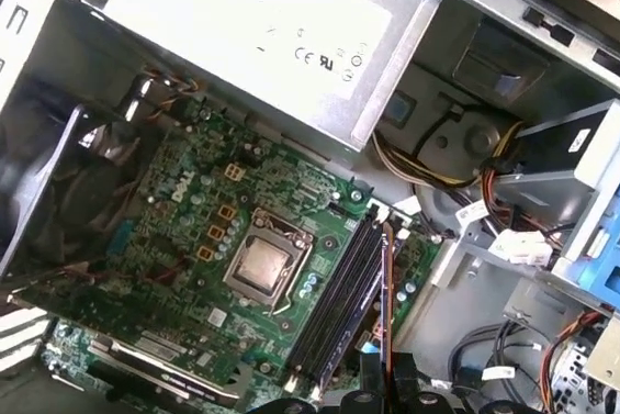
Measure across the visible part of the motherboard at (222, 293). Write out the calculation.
True span ≈ 21.7 cm
Opposite edges: (144, 382), (328, 173)
Span in the image = √((328 - 144)² + (382 - 173)²) = 278 px
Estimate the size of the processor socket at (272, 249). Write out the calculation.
True span ≈ 6.7 cm
Opposite edges: (248, 297), (287, 222)
Span in the image = √((287 - 248)² + (297 - 222)²) = 85 px
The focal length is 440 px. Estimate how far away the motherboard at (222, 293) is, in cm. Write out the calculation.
Depth = focal length · true span / span in the image = 440 · 21.7 / 278 = 34.3 cm
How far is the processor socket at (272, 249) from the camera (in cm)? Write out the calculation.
Depth = focal length · true span / span in the image = 440 · 6.7 / 85 = 34.7 cm
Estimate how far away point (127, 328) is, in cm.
29.0
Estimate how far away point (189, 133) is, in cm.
33.3
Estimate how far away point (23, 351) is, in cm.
32.7
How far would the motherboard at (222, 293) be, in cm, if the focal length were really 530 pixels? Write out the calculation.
Depth = focal length · true span / span in the image = 530 · 21.7 / 278 = 41.4 cm
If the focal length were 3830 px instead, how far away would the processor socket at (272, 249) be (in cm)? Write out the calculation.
Depth = focal length · true span / span in the image = 3830 · 6.7 / 85 = 301.9 cm
